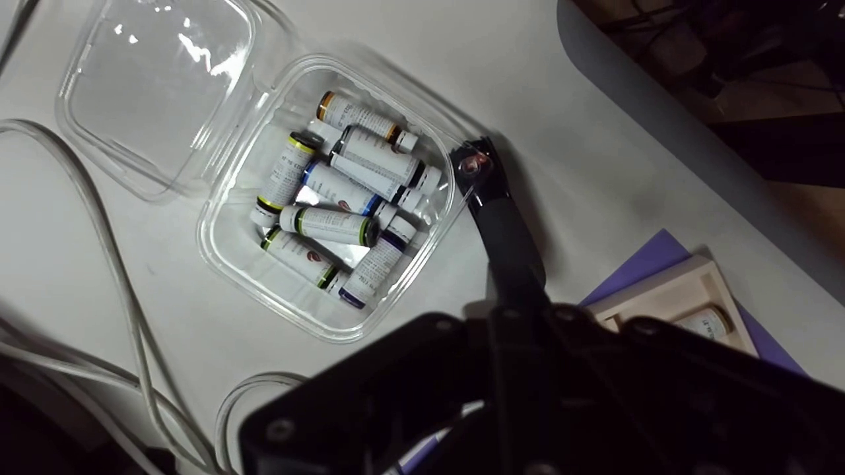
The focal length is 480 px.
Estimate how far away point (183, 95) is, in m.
0.395
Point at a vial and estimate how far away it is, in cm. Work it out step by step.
Position in the image: (341, 113)
Opposite edges: (320, 103), (412, 148)
Size in the image = sqrt((412 - 320)^2 + (148 - 103)^2) = 102 px
Real size ≈ 7.9 cm
Depth = focal length * real size / size in the image = 480 * 7.9 / 102 = 37.2 cm
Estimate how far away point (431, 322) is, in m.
0.121
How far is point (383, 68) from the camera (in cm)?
38.3
